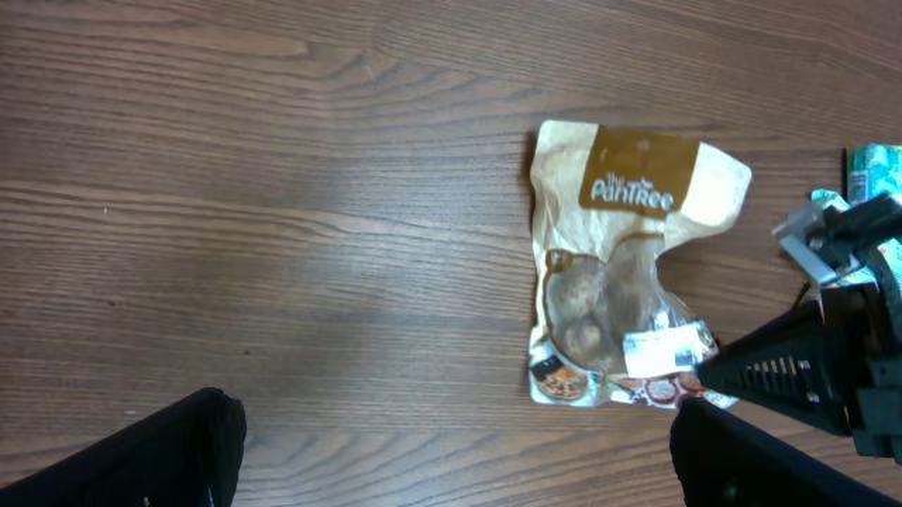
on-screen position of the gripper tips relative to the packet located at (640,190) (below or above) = below
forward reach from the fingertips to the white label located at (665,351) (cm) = 19.8
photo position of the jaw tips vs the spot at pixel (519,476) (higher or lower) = higher
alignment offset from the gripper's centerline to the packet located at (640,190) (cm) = 13.4 right and 3.0 down
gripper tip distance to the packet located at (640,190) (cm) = 27.8
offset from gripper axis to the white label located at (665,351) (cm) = 15.6 right and 13.8 down
